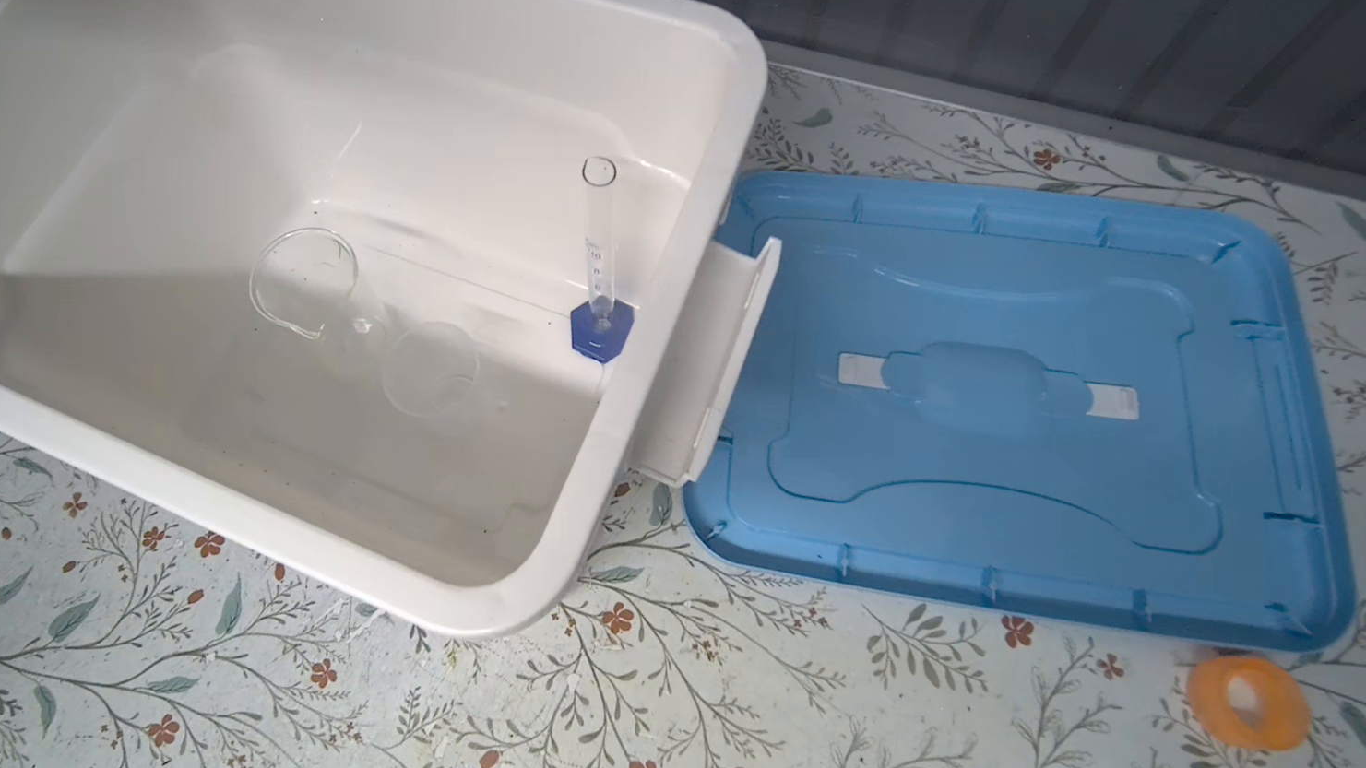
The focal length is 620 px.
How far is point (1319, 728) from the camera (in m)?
0.302
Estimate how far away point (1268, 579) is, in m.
0.320
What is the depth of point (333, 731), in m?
0.329
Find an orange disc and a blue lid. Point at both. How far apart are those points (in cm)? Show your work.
Orange disc: at (1248, 703), depth ≈ 29.7 cm
Blue lid: at (1027, 422), depth ≈ 35.3 cm
Offset in the image plane ≈ 14.7 cm
Depth offset = 35.3 - 29.7 = 5.6 cm
Total distance = √(offset in the image plane² + depth offset²) = √(14.7² + 5.6²) = 15.7 cm
